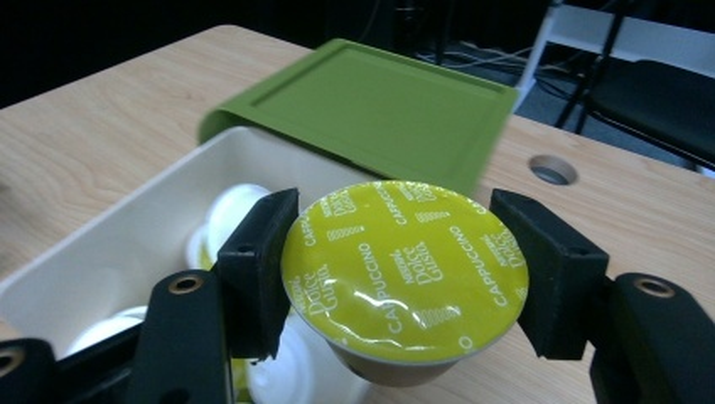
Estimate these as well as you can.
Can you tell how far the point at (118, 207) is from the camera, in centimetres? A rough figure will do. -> 16cm
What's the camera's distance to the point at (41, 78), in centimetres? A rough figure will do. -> 76cm
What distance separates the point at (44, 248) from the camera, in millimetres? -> 281mm
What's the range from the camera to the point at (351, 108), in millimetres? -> 208mm
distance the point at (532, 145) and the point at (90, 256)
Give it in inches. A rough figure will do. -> 16in
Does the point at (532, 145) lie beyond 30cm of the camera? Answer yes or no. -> yes
